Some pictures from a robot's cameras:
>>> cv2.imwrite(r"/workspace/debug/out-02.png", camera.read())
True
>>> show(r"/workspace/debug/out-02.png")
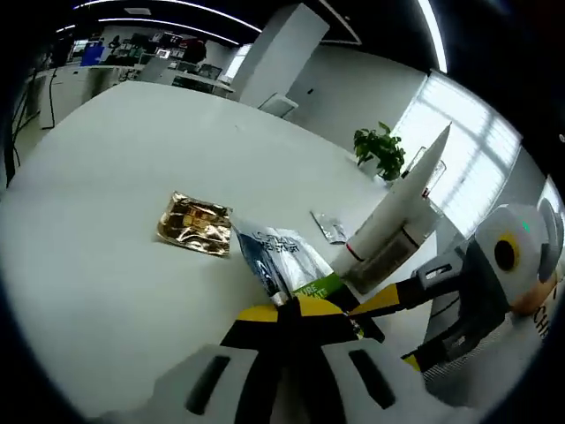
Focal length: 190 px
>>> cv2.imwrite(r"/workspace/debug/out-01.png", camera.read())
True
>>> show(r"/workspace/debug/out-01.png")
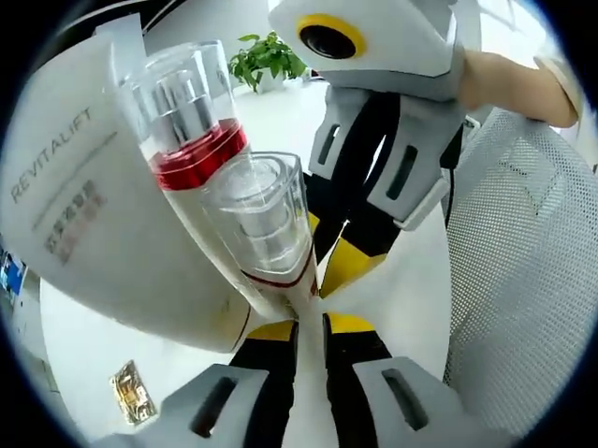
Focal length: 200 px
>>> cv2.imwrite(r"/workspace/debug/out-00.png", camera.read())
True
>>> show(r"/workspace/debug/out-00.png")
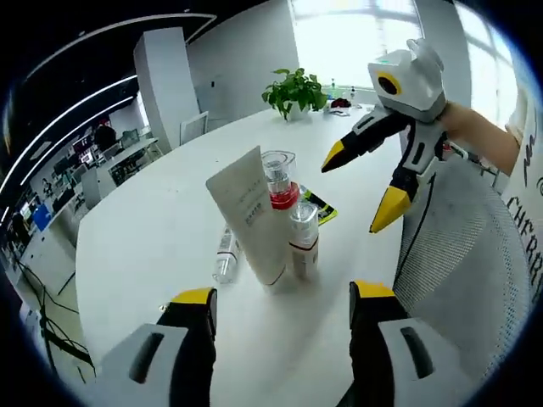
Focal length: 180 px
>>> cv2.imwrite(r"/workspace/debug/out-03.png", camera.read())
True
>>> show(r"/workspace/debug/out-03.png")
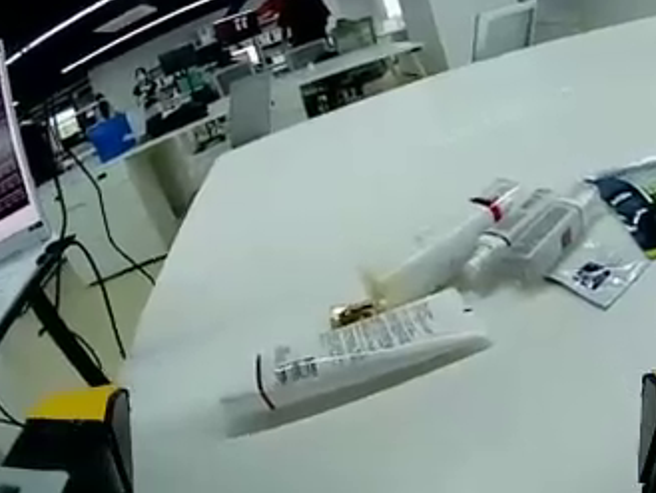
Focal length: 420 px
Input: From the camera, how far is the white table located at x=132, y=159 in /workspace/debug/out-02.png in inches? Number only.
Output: 6.3
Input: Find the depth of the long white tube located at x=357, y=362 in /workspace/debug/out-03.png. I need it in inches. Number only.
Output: 10.6
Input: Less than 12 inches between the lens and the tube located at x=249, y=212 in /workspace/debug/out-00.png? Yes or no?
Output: Yes
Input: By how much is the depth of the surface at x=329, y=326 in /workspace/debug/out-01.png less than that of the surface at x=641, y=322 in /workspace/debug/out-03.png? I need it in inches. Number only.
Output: 5.2
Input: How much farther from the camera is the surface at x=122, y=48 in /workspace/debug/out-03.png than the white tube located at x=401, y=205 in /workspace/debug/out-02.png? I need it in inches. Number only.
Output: 187.0
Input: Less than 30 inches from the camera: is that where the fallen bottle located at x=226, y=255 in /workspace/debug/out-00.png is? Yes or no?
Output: Yes
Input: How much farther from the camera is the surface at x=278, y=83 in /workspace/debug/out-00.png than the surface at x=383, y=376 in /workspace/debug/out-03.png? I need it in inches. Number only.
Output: 23.7
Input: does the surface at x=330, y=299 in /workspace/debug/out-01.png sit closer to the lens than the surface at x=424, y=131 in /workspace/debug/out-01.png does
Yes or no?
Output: No
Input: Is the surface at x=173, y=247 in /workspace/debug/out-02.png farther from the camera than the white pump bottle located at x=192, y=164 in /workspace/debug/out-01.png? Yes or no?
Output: Yes
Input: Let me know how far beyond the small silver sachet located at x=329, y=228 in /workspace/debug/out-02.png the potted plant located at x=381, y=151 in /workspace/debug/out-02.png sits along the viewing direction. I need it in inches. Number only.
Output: 25.1
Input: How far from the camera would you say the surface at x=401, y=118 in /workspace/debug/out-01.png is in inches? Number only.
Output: 2.8
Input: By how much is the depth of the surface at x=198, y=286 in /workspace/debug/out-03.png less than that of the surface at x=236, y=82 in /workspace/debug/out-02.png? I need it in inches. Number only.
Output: 73.7
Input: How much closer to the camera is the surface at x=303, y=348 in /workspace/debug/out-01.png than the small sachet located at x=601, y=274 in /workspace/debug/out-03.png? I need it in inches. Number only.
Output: 5.5
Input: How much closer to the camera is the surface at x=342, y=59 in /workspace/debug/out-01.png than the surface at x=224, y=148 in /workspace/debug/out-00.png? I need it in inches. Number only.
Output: 27.2
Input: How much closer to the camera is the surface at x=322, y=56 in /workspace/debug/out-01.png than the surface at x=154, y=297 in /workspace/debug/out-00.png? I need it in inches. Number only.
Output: 6.5
